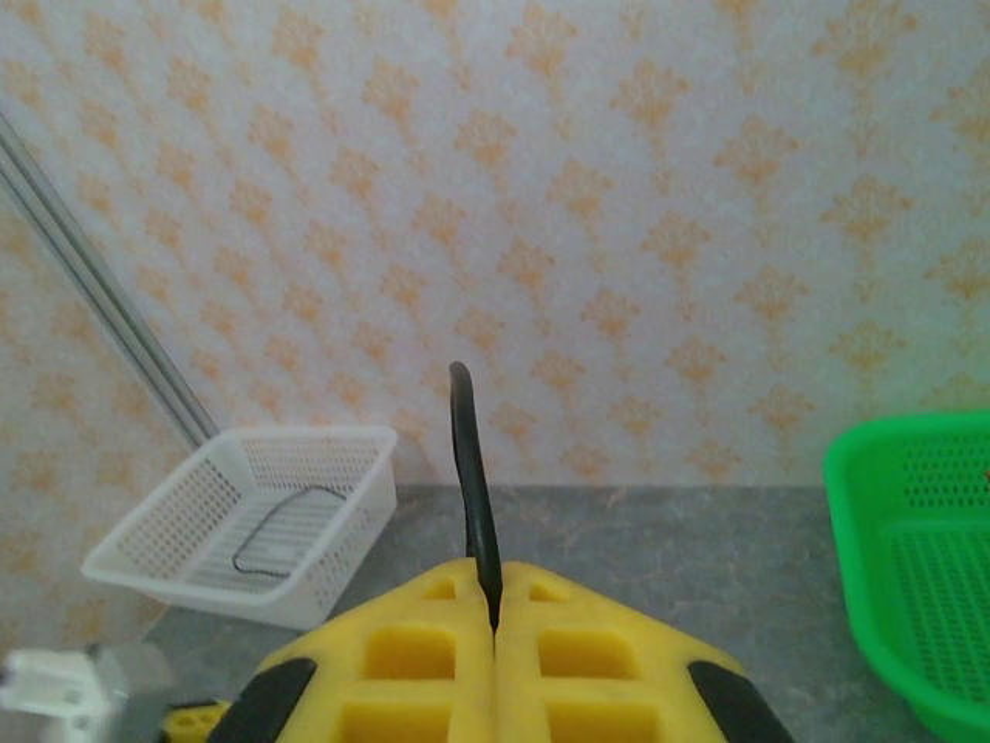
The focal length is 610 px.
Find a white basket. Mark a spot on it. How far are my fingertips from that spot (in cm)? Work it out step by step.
Where the fingertips would meet: at (503, 594), depth ≈ 9.3 cm
White basket: at (174, 548), depth ≈ 80.5 cm
Ahead = object depth - fingertip depth = 80.5 - 9.3 = 71.2 cm
Right of the fingertips ≈ -44.0 cm
Down from the fingertips ≈ 20.9 cm
Total distance = √(ahead² + right² + down²) = √(71.2² + (-44.0)² + 20.9²) = 86.3 cm
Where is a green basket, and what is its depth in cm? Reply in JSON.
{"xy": [905, 479], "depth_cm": 52.4}
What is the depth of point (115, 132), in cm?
65.3
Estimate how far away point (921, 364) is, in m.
0.511
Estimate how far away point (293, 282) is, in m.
0.694
